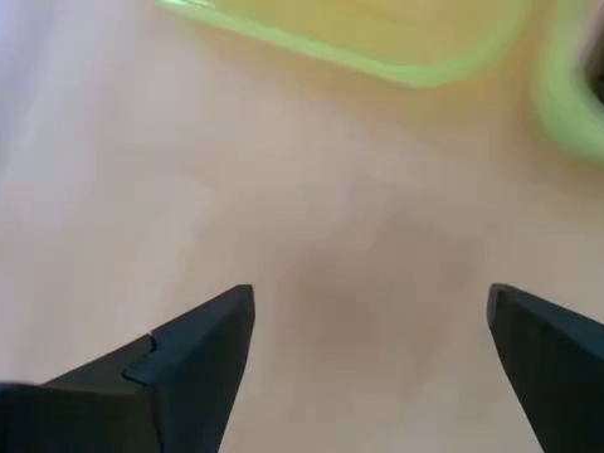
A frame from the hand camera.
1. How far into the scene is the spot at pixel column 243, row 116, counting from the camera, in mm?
Approximately 146 millimetres
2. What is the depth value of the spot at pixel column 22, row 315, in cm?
Approximately 16.8 centimetres
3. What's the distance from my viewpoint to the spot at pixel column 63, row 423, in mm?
Approximately 45 millimetres
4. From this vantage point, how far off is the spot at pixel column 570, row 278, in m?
Approximately 0.122 metres
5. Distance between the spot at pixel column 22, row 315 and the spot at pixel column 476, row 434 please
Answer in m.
Approximately 0.177 metres
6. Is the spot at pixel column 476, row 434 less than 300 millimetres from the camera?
Yep
